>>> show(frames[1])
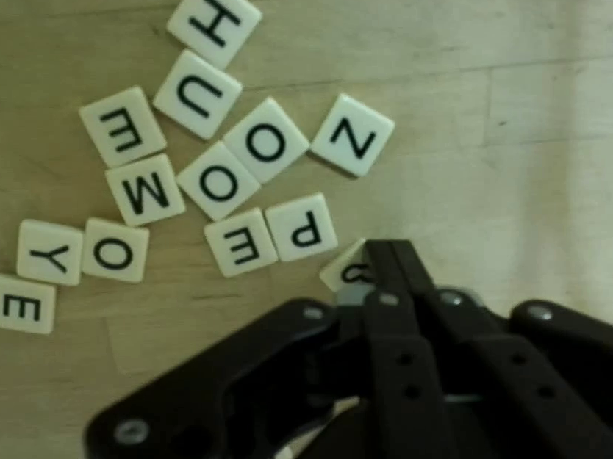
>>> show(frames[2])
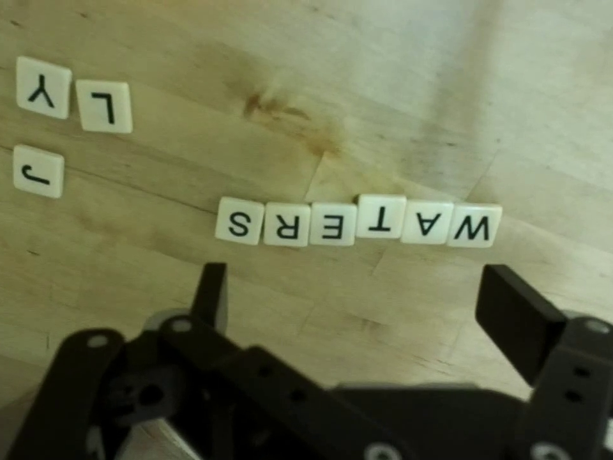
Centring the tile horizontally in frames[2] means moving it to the right.
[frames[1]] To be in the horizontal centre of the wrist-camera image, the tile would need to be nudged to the right.
